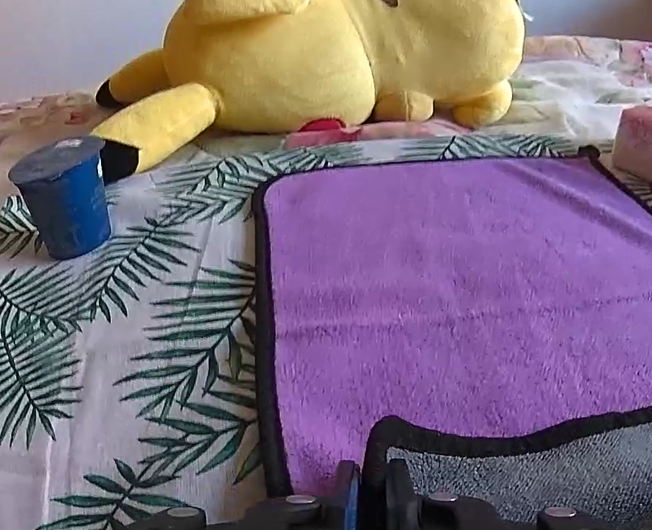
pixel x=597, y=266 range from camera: 275 millimeters.
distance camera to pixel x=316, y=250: 297 millimeters.
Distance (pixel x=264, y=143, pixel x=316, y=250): 207 millimeters.
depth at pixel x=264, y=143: 470 millimeters.
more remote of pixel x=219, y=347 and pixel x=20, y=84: Pixel x=20, y=84.
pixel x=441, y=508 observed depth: 94 millimeters.
